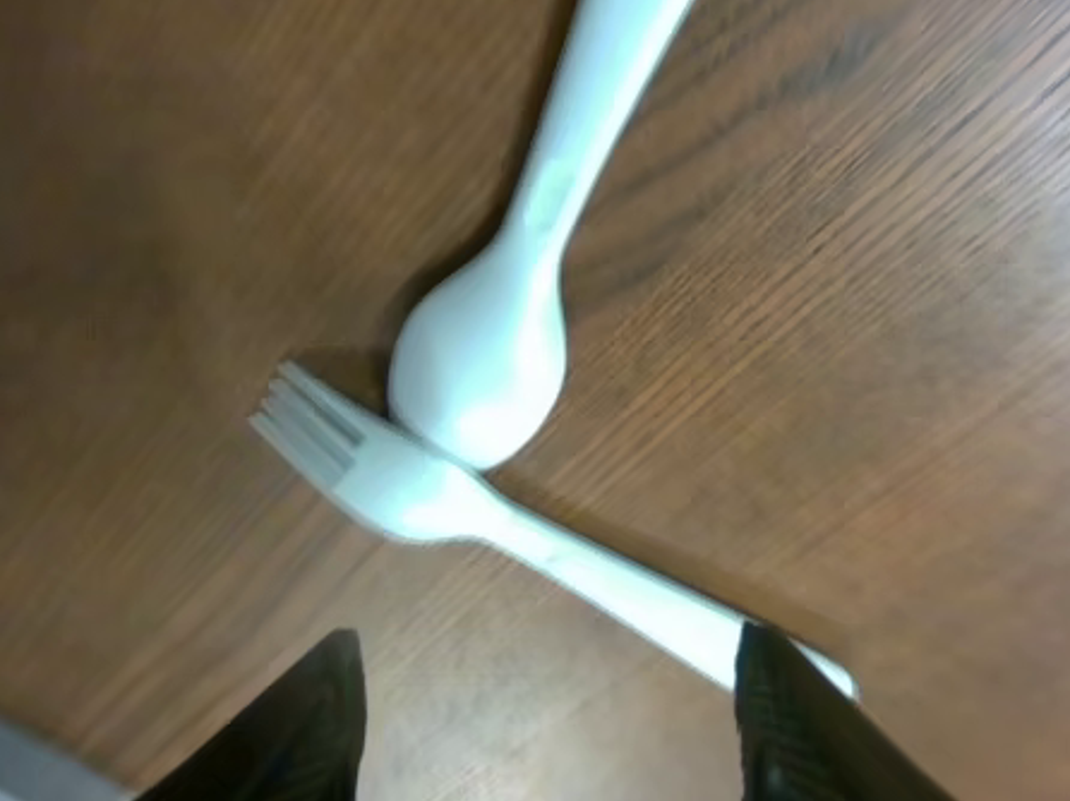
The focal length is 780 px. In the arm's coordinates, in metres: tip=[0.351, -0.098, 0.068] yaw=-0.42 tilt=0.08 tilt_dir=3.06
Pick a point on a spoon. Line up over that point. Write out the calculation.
Spoon: pixel (476, 372)
Where the gripper would land: (561, 397)
Error right in the picture ≈ -0.018 m
Error up in the picture ≈ 0.007 m
Picture right, in the arm's axes = (cos(yaw), sin(yaw)) = (cos(-0.42), sin(-0.42)) = (0.913, -0.408)
Picture up, in the arm's axes = (-sin(yaw), cos(yaw)) = (0.408, 0.913)
Move = error right × picture right + error up × picture up = -0.018 × (0.913, -0.408) + 0.007 × (0.408, 0.913) = (-0.014, 0.014) m
Goal = tip + move = (0.351, -0.098) + (-0.014, 0.014) = (0.337, -0.084) m
Distance to move = √((-0.014)² + 0.014²) = 0.01980 m
Lined up before the move (within 0.02 m)? 0.01980 < 0.02, so yes
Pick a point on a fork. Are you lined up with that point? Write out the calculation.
Fork: pixel (397, 485)
Where the gripper would land: (561, 397)
Error right in the picture ≈ -0.035 m
Error up in the picture ≈ -0.019 m
Picture right, in the arm's axes = (cos(yaw), sin(yaw)) = (cos(-0.42), sin(-0.42)) = (0.913, -0.408)
Picture up, in the arm's axes = (-sin(yaw), cos(yaw)) = (0.408, 0.913)
Move = error right × picture right + error up × picture up = -0.035 × (0.913, -0.408) + (-0.019) × (0.408, 0.913) = (-0.040, -0.003) m
Goal = tip + move = (0.351, -0.098) + (-0.040, -0.003) = (0.311, -0.101) m
Distance to move = √((-0.040)² + (-0.003)²) = 0.040 m
Lined up (within 0.02 m)? 0.040 ≥ 0.02, so no
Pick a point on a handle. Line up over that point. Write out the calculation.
Handle: pixel (598, 51)
Where the gripper would land: (561, 397)
Error right in the picture ≈ 0.004 m
Error up in the picture ≈ 0.067 m
Picture right, in the arm's axes = (cos(yaw), sin(yaw)) = (cos(-0.42), sin(-0.42)) = (0.913, -0.408)
Picture up, in the arm's axes = (-sin(yaw), cos(yaw)) = (0.408, 0.913)
Move = error right × picture right + error up × picture up = 0.004 × (0.913, -0.408) + 0.067 × (0.408, 0.913) = (0.031, 0.060) m
Goal = tip + move = (0.351, -0.098) + (0.031, 0.060) = (0.382, -0.038) m
Distance to move = √(0.031² + 0.060²) = 0.068 m
Lined up before the move (within 0.02 m)? 0.068 ≥ 0.02, so no
